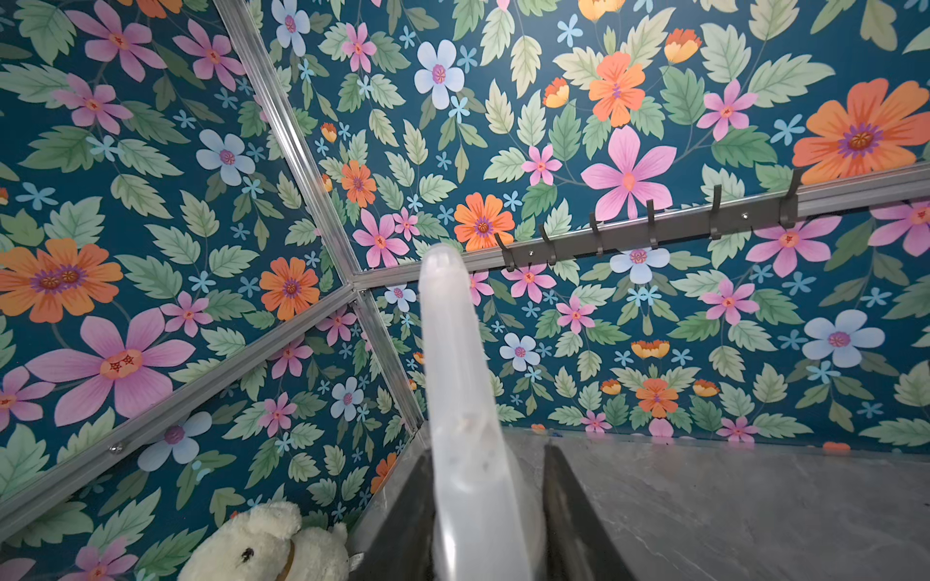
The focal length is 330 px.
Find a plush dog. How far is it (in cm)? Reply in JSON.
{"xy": [259, 547], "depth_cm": 45.9}
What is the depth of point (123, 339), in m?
0.431
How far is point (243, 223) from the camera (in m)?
0.576
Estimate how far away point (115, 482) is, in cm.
41.7
